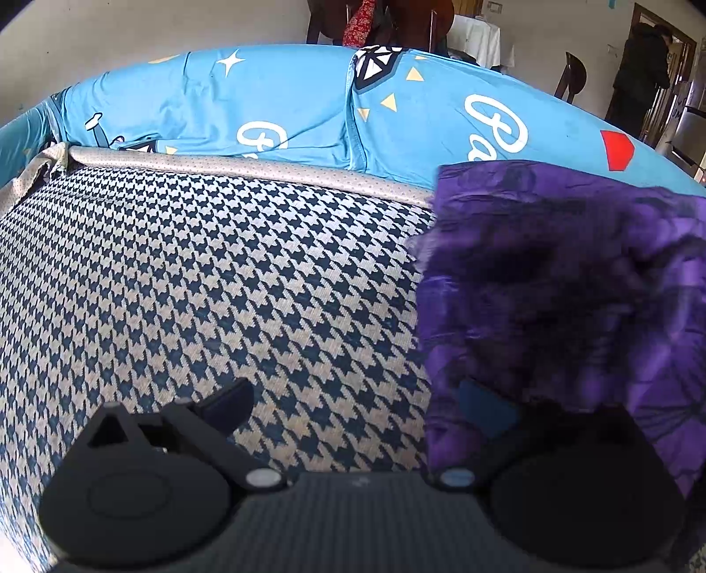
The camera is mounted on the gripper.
Find the houndstooth cover. Give the pixel, then the depth in mm.
Answer: (199, 273), 271mm
Where in the image do you see the blue cartoon-print bedding, and how far from the camera (in mm)?
Answer: (274, 102), 352mm
